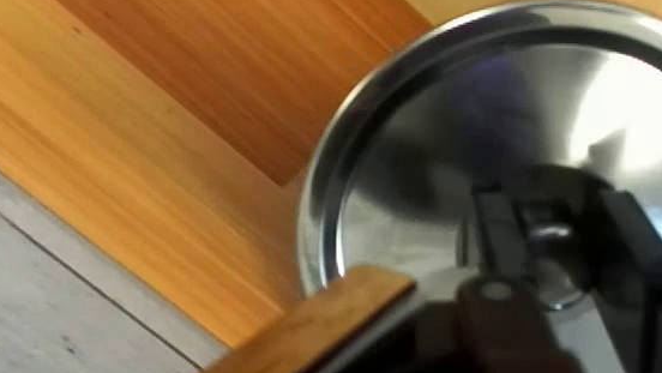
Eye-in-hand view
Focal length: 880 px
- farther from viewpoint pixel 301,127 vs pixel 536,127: pixel 301,127
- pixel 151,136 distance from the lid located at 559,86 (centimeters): 11.8
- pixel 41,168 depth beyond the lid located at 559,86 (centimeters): 8.1
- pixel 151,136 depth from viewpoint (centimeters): 24.2
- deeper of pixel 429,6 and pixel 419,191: pixel 429,6
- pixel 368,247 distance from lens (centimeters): 18.5
